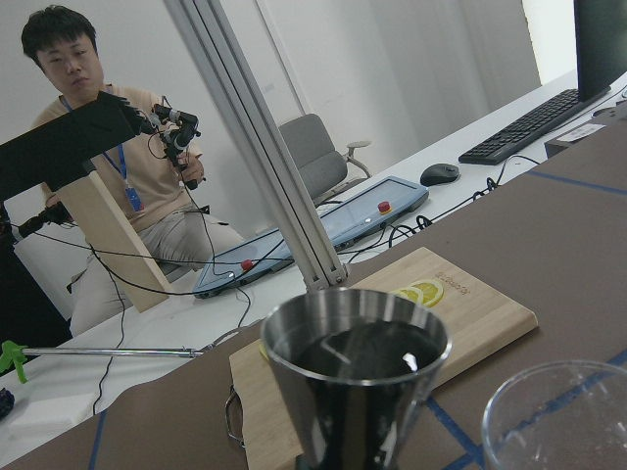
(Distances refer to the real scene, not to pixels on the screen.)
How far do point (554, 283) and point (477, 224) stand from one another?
203mm

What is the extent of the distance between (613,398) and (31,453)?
777 millimetres

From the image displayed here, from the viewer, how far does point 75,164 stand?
1145mm

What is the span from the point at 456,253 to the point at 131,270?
924mm

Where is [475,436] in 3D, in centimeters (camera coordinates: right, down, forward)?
(13.9, 17.2, 39.3)

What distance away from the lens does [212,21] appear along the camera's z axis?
1.888 ft

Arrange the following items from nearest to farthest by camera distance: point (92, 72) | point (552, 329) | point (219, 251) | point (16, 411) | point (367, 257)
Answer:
point (552, 329)
point (367, 257)
point (16, 411)
point (219, 251)
point (92, 72)

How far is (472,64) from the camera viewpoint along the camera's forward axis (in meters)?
2.465

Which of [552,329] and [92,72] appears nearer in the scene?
[552,329]

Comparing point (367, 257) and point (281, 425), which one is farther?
point (367, 257)

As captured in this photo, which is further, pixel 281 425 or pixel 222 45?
pixel 222 45

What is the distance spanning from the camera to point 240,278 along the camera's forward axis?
3.707ft

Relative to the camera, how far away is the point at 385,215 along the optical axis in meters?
1.079

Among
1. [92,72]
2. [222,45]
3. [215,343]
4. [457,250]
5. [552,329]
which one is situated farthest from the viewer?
[92,72]

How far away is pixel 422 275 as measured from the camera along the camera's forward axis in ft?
2.024

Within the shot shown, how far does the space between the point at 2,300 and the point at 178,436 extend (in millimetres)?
2191

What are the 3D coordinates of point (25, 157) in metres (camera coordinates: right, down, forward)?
(-0.704, -0.197, 1.110)

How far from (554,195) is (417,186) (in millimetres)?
476

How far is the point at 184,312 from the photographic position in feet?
3.798

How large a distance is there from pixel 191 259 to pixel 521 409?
4.714ft

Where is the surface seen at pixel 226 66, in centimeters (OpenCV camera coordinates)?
(-11.4, -22.4, 59.4)

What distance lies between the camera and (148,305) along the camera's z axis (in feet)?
4.214

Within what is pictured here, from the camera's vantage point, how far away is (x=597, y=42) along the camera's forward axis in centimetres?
82.8
